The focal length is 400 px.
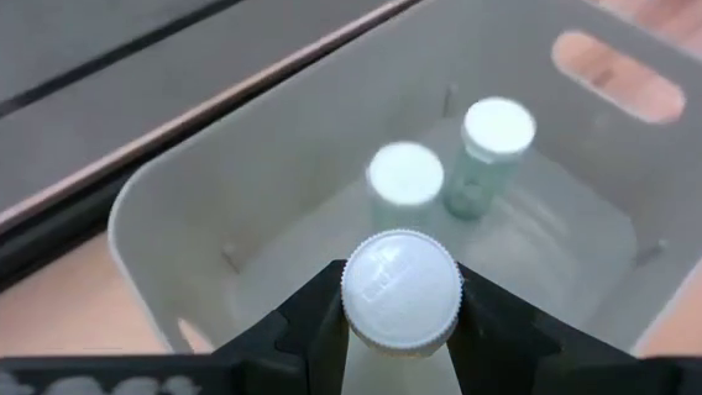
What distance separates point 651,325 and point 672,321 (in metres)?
0.073

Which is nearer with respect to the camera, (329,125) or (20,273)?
(329,125)

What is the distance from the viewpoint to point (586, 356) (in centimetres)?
5.6

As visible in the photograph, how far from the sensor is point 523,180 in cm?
21.1

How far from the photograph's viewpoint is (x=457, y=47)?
7.75 inches

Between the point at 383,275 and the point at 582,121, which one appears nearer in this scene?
the point at 383,275

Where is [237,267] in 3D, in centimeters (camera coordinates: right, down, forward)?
(-5.3, 3.3, 18.8)

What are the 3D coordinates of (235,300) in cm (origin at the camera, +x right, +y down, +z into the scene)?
(-5.3, 4.8, 18.5)

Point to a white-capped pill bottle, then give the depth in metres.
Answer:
(399,291), 0.087 metres

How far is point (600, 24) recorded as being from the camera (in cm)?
16.1

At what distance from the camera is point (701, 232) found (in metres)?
0.149

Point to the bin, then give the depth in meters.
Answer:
(582,180), 0.205 meters

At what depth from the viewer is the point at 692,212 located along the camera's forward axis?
15.7 centimetres

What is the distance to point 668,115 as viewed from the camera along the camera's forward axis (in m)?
0.234

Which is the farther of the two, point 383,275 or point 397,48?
point 397,48

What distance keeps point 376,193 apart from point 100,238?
15.2cm

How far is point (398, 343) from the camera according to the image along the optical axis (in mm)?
82

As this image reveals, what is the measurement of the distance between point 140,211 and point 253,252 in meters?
0.067

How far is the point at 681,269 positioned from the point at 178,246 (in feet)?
0.615
